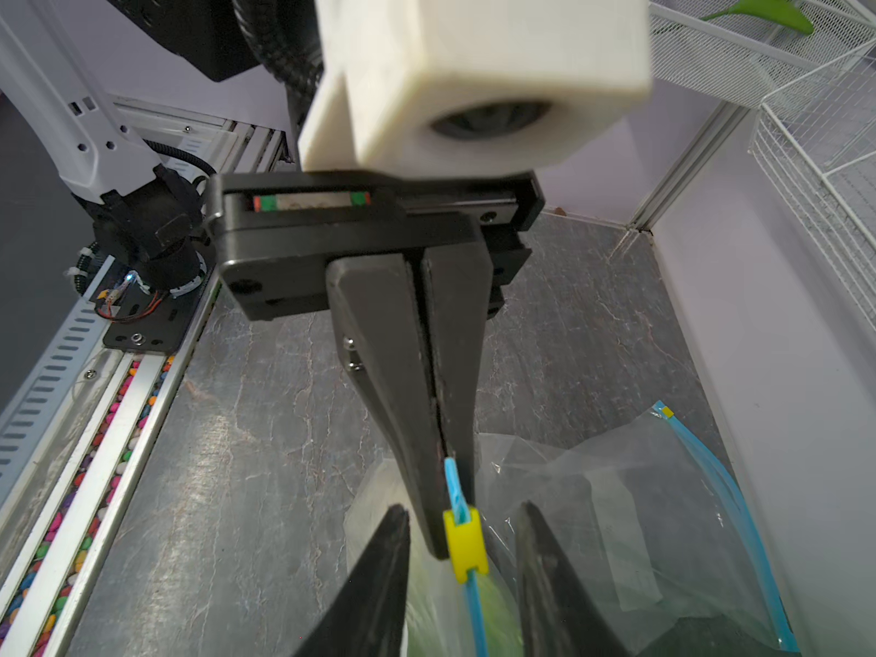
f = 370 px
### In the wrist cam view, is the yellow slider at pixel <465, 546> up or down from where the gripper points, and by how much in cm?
down by 0.4 cm

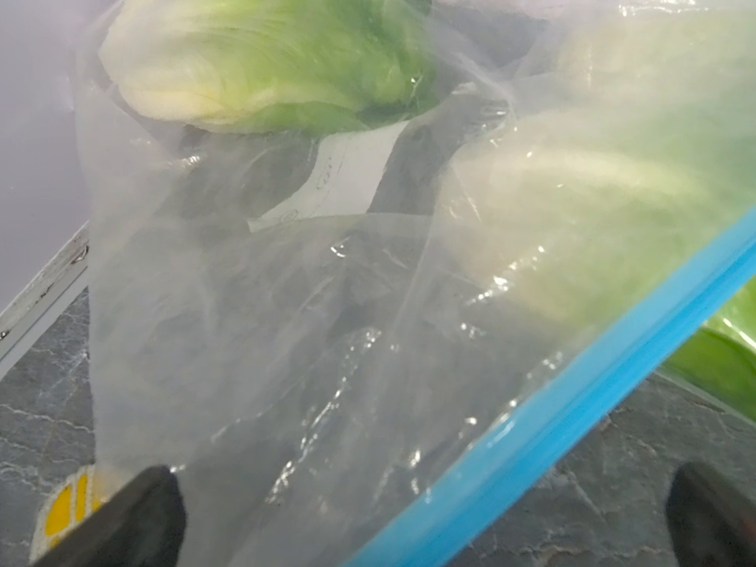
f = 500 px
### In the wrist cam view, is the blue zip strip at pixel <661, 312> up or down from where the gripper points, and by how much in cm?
up by 2.0 cm

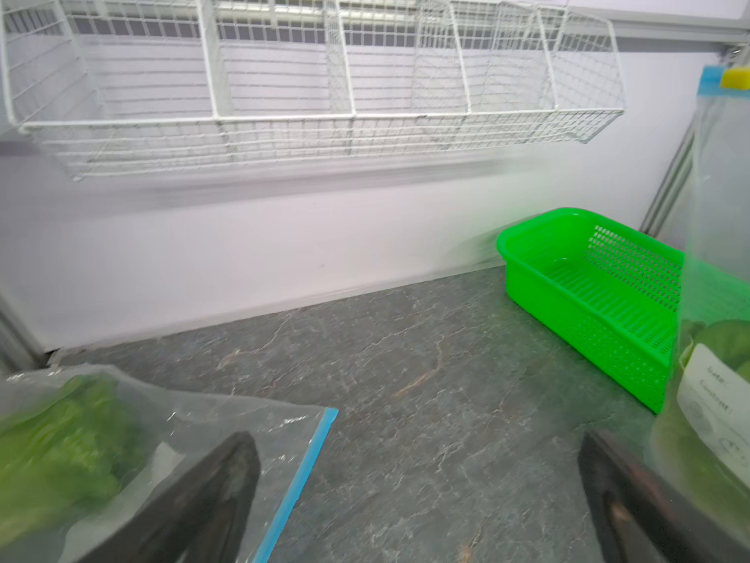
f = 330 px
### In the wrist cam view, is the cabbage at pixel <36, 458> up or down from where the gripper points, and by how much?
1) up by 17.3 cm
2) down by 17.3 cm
2

